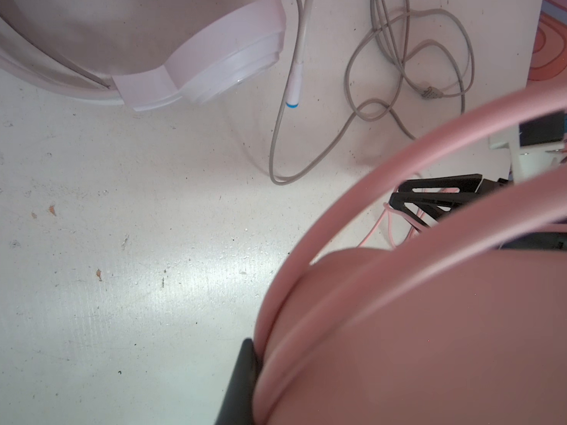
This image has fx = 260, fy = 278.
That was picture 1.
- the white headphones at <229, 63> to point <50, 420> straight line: 33.0 cm.
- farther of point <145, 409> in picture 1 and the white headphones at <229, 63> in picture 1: Point <145, 409> in picture 1.
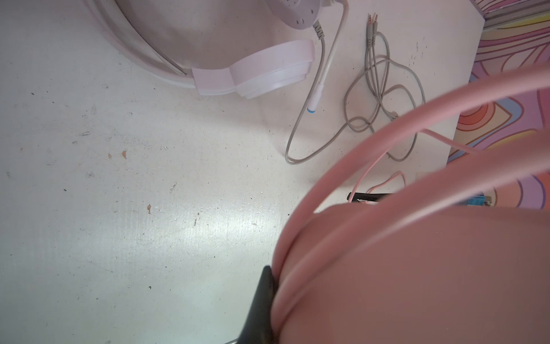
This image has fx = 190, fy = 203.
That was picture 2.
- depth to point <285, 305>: 6.8 cm.
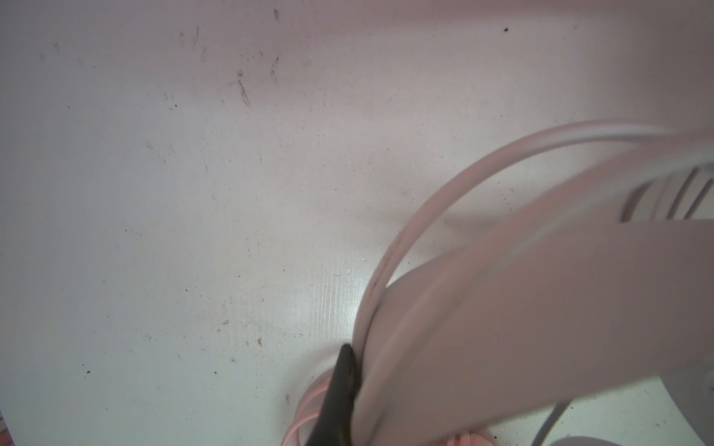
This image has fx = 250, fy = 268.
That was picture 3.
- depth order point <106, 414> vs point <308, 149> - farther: Point <106, 414>.
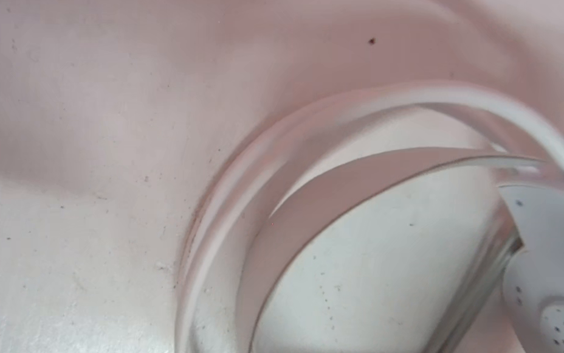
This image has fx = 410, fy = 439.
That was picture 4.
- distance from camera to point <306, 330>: 18.2 cm.
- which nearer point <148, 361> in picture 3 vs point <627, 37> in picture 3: Point <627, 37> in picture 3.
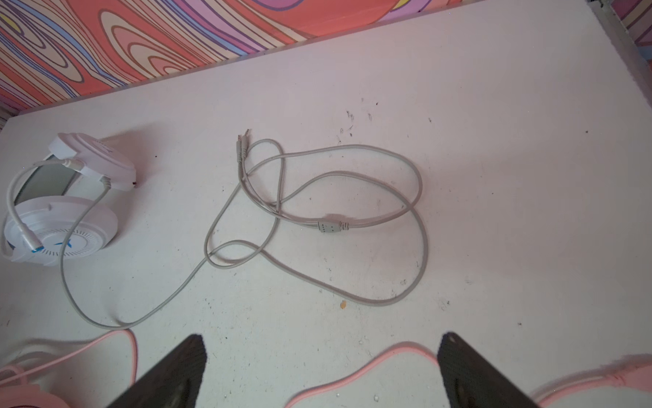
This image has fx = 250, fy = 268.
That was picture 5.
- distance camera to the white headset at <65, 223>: 28.3 cm.
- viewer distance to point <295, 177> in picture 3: 19.3 cm.
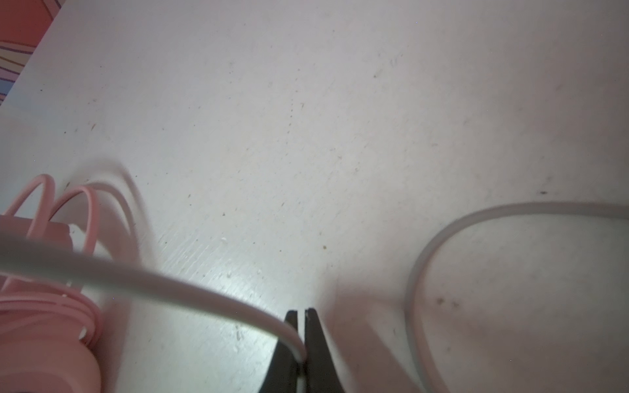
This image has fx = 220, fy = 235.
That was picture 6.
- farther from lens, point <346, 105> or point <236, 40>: Point <236, 40>.
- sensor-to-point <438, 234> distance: 9.7 cm.
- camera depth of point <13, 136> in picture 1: 17.1 cm.
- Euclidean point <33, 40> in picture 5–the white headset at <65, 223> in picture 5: 43.1 cm.
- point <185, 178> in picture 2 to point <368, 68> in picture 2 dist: 35.3 cm.
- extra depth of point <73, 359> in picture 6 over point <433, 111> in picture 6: 2.4 cm.
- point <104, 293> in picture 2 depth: 22.5 cm.
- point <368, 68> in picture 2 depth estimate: 35.1 cm.
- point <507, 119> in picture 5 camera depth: 28.0 cm.
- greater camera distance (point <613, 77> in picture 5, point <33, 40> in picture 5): Point <33, 40> in picture 5.
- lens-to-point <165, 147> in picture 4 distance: 14.5 cm.
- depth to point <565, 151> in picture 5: 25.2 cm.
